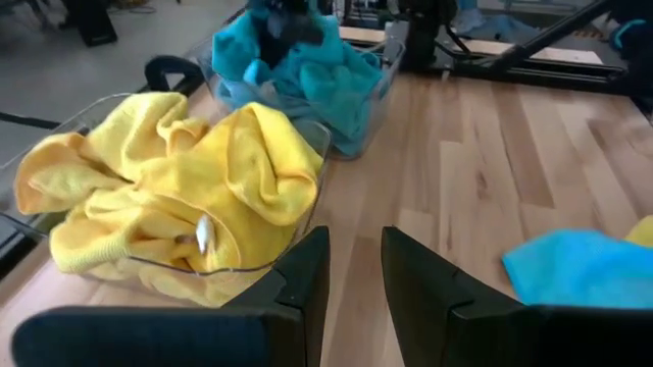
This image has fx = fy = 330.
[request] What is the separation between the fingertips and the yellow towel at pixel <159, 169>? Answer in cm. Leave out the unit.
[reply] 17.0
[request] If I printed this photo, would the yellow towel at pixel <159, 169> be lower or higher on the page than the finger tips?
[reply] Higher.
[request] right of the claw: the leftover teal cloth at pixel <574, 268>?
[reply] Yes.
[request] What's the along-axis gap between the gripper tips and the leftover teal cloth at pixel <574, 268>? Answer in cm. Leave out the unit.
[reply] 16.1
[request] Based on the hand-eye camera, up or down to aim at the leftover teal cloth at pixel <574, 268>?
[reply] down
